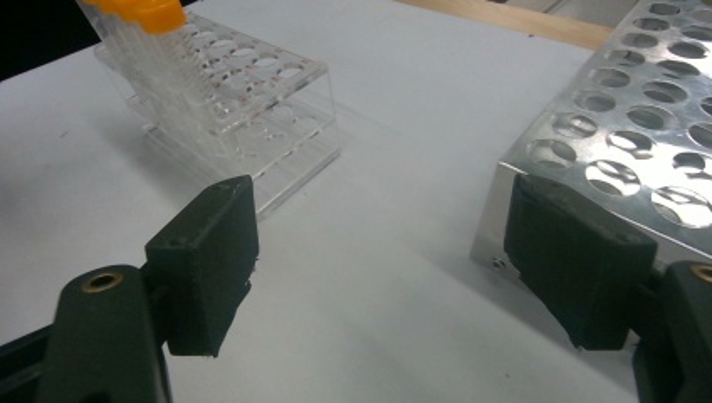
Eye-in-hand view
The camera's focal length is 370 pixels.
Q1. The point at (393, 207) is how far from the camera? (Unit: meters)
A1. 0.232

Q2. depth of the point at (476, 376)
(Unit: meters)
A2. 0.165

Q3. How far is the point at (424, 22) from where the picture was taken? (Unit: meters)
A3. 0.394

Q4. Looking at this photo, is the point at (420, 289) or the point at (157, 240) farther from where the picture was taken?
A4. point at (420, 289)

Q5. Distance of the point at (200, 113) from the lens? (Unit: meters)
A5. 0.195

